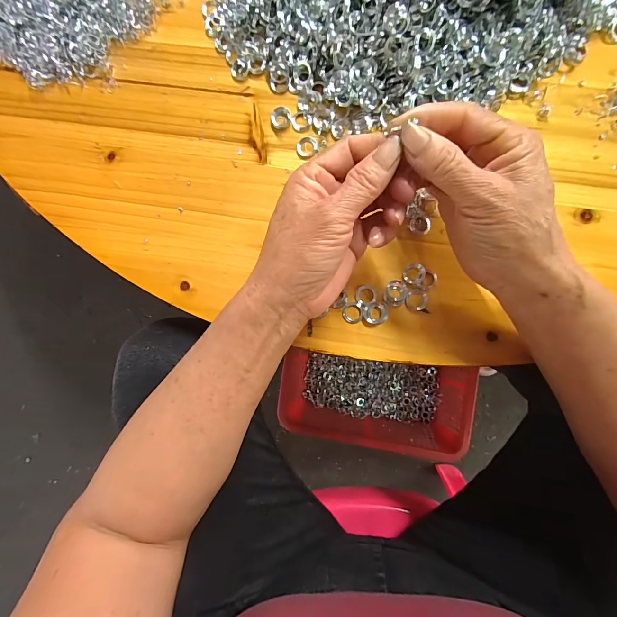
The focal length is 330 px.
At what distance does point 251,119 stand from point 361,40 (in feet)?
0.344

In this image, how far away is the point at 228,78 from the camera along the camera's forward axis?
0.969ft

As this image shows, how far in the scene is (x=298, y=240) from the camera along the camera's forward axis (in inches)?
7.46

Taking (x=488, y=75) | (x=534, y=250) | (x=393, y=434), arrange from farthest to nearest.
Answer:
(x=393, y=434), (x=488, y=75), (x=534, y=250)

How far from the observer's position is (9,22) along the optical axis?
0.299 m

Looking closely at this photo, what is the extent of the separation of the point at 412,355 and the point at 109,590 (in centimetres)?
24.9

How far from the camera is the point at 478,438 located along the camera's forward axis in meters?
0.716

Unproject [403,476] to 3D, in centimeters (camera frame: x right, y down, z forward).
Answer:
(20.6, 36.4, 72.2)

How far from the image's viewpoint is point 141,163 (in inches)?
11.80

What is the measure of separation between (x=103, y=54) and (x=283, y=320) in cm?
30.7

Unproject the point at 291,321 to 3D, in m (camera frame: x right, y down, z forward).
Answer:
(-0.011, 0.008, 0.218)

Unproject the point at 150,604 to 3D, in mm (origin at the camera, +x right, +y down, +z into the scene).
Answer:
(-100, 188, 211)

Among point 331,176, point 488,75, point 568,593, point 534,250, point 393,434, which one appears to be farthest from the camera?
point 393,434

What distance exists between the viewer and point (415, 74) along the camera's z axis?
0.257 meters

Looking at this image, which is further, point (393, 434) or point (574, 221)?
point (393, 434)

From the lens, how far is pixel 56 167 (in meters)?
0.306

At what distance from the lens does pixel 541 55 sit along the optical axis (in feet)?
0.846

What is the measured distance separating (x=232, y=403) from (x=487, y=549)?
331 millimetres

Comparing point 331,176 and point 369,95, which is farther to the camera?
point 369,95

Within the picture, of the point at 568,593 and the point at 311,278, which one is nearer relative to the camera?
the point at 311,278

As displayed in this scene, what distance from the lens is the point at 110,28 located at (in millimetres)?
301

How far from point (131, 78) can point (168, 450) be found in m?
0.325

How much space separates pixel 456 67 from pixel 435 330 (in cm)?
20.5
